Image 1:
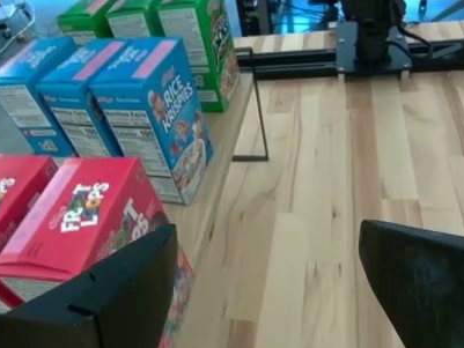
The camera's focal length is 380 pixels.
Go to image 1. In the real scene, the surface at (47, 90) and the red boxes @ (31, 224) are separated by fifteen centimetres, point to point.
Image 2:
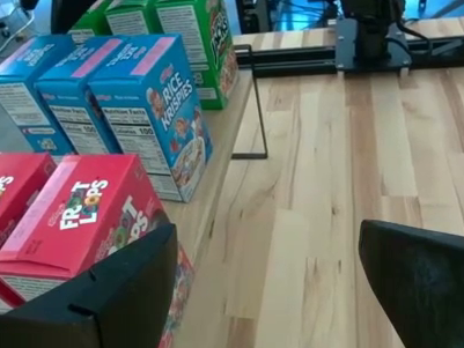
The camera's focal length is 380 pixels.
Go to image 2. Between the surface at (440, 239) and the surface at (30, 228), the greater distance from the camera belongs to the surface at (30, 228).
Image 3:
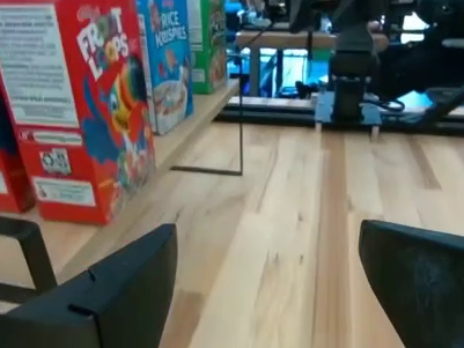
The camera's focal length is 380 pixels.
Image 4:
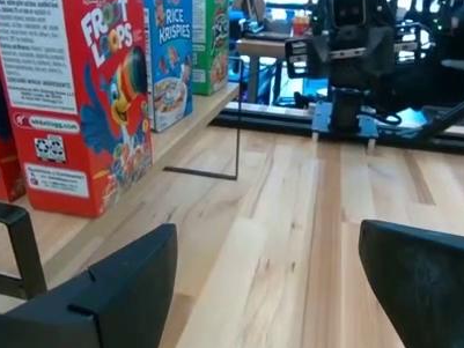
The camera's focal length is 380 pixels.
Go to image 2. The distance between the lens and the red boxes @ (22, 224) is seventeen centimetres.
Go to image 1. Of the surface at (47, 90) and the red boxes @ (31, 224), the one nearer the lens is the red boxes @ (31, 224).
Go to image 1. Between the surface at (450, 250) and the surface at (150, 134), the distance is twenty-three centimetres.
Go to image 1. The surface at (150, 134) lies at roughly twenty-seven centimetres from the camera.
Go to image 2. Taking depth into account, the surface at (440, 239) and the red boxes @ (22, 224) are sixteen centimetres apart.
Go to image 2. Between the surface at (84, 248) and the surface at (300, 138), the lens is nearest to the surface at (84, 248).
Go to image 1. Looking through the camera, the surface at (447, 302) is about seven centimetres away.
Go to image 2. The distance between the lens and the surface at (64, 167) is nineteen centimetres.
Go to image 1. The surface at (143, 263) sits eight centimetres from the camera.
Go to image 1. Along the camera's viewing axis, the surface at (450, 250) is seven centimetres out.
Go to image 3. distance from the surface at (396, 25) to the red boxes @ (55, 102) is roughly forty-one centimetres
